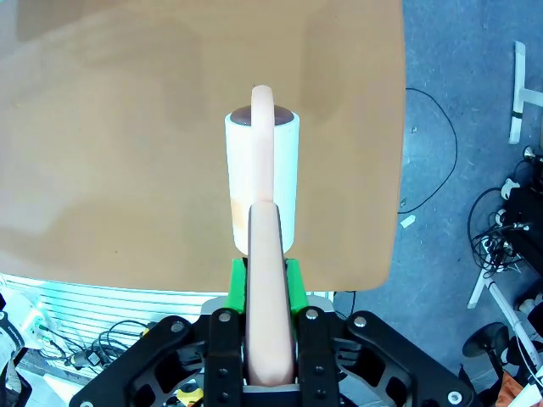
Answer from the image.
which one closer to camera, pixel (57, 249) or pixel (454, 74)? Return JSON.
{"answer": "pixel (57, 249)"}
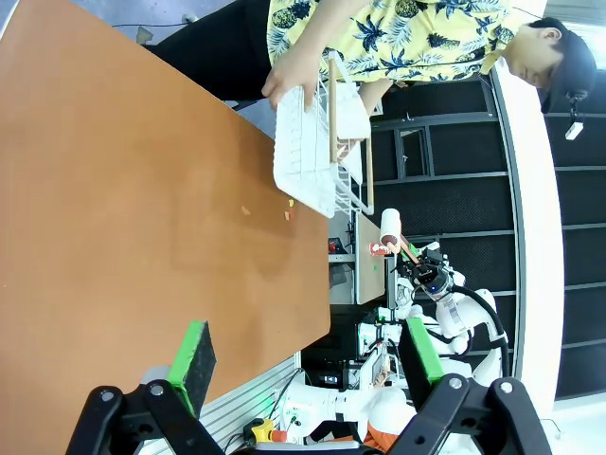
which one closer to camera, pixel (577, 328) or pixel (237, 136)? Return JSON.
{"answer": "pixel (237, 136)"}
